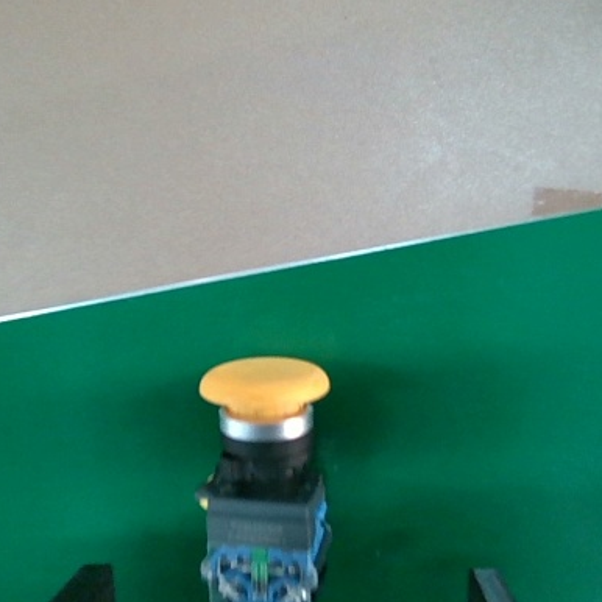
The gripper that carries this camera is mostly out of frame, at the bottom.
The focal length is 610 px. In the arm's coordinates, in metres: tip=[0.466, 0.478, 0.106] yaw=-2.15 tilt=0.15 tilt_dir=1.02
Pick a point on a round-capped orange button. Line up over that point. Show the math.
Round-capped orange button: pixel (262, 487)
Where the gripper would land: (300, 574)
Error right in the picture ≈ -0.012 m
Error up in the picture ≈ 0.023 m
Picture right, in the arm's axes = (cos(yaw), sin(yaw)) = (cos(-2.15), sin(-2.15)) = (-0.547, -0.837)
Picture up, in the arm's axes = (-sin(yaw), cos(yaw)) = (0.837, -0.547)
Move = error right × picture right + error up × picture up = -0.012 × (-0.547, -0.837) + 0.023 × (0.837, -0.547) = (0.026, -0.003) m
Target = tip + move = (0.466, 0.478) + (0.026, -0.003) = (0.492, 0.475) m
Length of the move = √(0.026² + (-0.003)²) = 0.026 m
Lined up before the move (within 0.02 m)? 0.026 ≥ 0.02, so no
